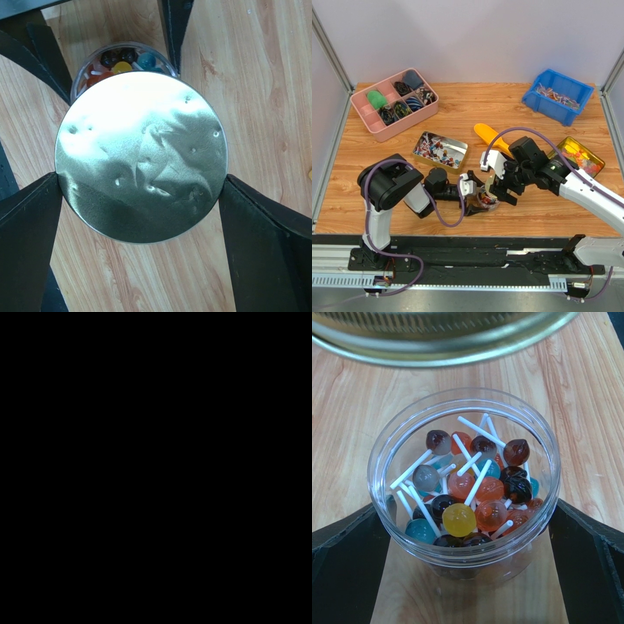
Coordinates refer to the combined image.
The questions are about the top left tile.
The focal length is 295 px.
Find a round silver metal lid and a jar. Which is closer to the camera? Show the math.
Round silver metal lid: pixel (141, 158), depth ≈ 13.3 cm
Jar: pixel (124, 58), depth ≈ 20.2 cm
Depths: 13.3 < 20.2
Closer: round silver metal lid
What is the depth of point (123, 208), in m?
0.138
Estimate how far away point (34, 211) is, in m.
0.111
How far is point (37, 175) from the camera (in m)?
0.281
